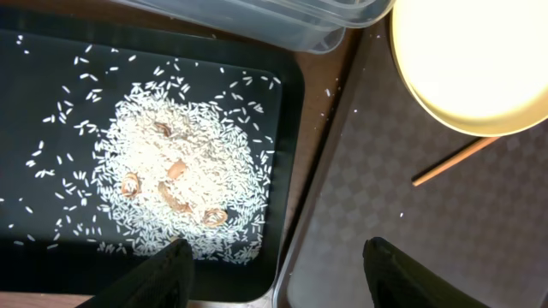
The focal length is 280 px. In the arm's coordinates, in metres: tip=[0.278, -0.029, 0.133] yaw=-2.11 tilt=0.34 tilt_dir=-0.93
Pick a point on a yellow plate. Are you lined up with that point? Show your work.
Yellow plate: at (471, 48)
Spot straight below the gripper: (252, 171)
Offset right in the image ≈ 0.186 m
Offset up in the image ≈ 0.104 m
Image right, in the arm's axes = (cos(yaw), sin(yaw)) = (cos(-2.11), sin(-2.11)) = (-0.513, -0.858)
Image up, in the arm's axes = (-sin(yaw), cos(yaw)) = (0.858, -0.513)
Move = offset right × image right + offset up × image up = 0.186 × (-0.513, -0.858) + 0.104 × (0.858, -0.513) = (-0.006, -0.213) m
Goal = tip + move = (0.278, -0.029) + (-0.006, -0.213) = (0.272, -0.242) m
Length of the move = √((-0.006)² + (-0.213)²) = 0.213 m
Lined up (within 0.02 m)? 0.213 ≥ 0.02, so no
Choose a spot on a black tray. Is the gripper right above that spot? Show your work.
Black tray: at (67, 269)
Spot straight below the gripper: (252, 171)
Offset right in the image ≈ -0.149 m
Offset up in the image ≈ -0.078 m
Image right, in the arm's axes = (cos(yaw), sin(yaw)) = (cos(-2.11), sin(-2.11)) = (-0.513, -0.858)
Image up, in the arm's axes = (-sin(yaw), cos(yaw)) = (0.858, -0.513)
Move = offset right × image right + offset up × image up = -0.149 × (-0.513, -0.858) + (-0.078) × (0.858, -0.513) = (0.010, 0.168) m
Goal = tip + move = (0.278, -0.029) + (0.010, 0.168) = (0.288, 0.139) m
Length of the move = √(0.010² + 0.168²) = 0.168 m
Lined up (within 0.02 m)? 0.168 ≥ 0.02, so no
